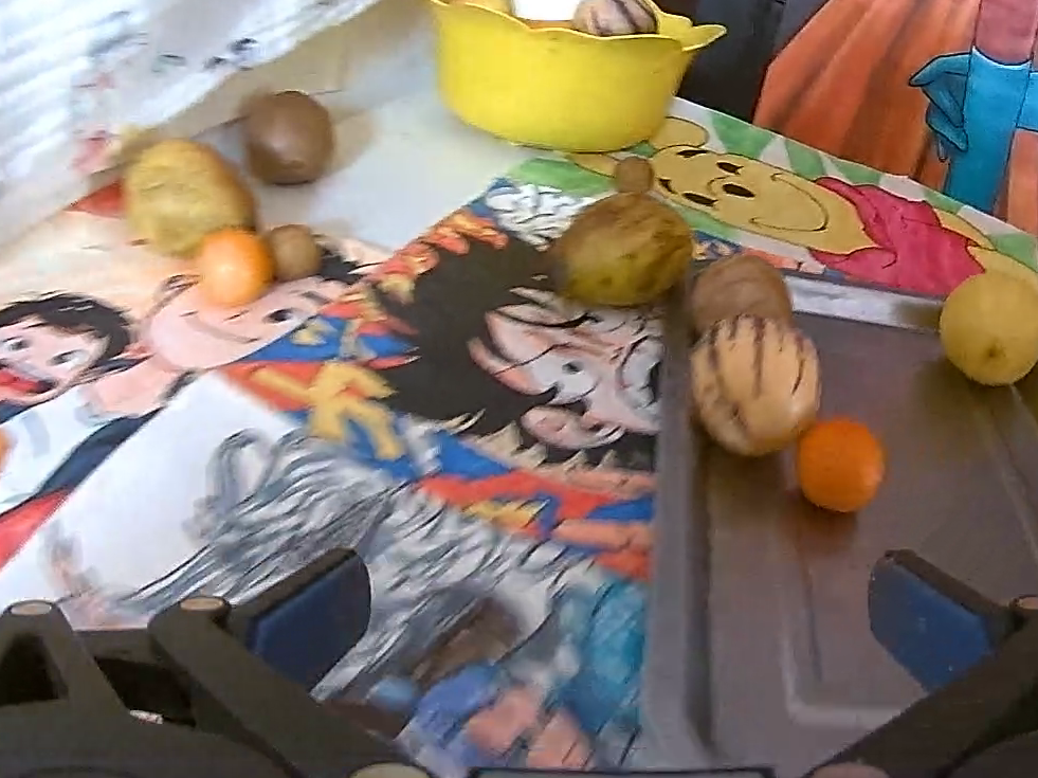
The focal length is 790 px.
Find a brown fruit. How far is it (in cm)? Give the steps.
Position in the image: (736, 289)
Opposite edges: (687, 299), (785, 285)
Apparent size = sqrt((785 - 687)^2 + (299 - 285)^2) = 99 px
Actual size ≈ 4.3 cm
Distance = focal length * actual size / apparent size = 790 * 4.3 / 99 = 34.3 cm
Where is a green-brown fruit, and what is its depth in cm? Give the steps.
Position in the image: (621, 251)
Opposite edges: (576, 300), (669, 207)
Apparent size = sqrt((669 - 576)^2 + (300 - 207)^2) = 132 px
Actual size ≈ 5.9 cm
Distance = focal length * actual size / apparent size = 790 * 5.9 / 132 = 35.3 cm
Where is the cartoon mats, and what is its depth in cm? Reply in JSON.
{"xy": [402, 393], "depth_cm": 28.2}
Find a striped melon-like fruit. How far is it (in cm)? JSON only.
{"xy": [754, 381], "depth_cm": 27.0}
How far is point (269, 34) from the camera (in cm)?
37.2
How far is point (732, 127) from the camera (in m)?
0.638
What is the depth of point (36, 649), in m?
0.072
